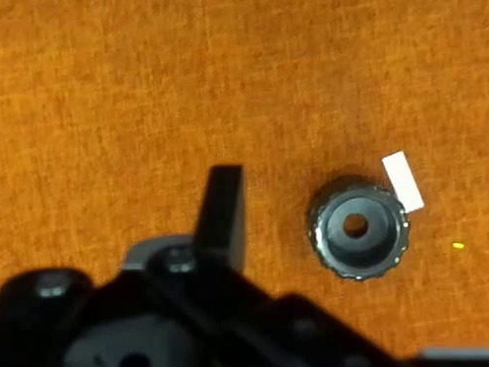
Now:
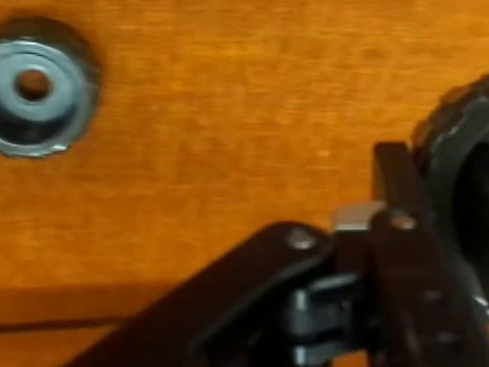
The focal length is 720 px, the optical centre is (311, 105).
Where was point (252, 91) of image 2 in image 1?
out of view
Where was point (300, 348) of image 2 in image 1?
on the gripper
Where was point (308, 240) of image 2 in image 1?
on the gripper
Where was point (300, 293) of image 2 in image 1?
on the gripper
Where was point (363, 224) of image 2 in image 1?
on the gripper
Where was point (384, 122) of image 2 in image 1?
out of view
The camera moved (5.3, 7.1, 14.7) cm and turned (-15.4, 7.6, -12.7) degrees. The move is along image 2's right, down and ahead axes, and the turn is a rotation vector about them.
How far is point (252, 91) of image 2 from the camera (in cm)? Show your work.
Same point in image 1: out of view, so can't triangulate
Depth ≈ 34.4 cm
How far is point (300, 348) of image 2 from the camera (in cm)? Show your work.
Same point in image 1: it moves with the camera, so can't triangulate
Depth ≈ 12.2 cm
